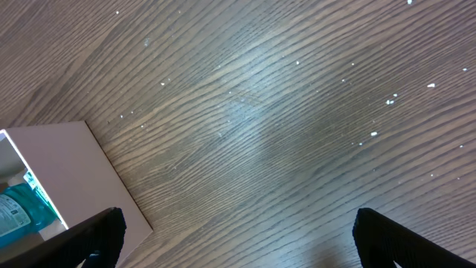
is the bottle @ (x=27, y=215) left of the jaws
yes
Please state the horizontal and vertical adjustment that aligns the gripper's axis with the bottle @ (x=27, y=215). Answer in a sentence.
Aligning the claw with the bottle @ (x=27, y=215) in the gripper frame takes 289 millimetres to the left and 169 millimetres down.
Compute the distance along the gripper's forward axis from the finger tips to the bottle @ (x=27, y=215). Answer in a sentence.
The axial distance from the jaws to the bottle @ (x=27, y=215) is 179 millimetres.
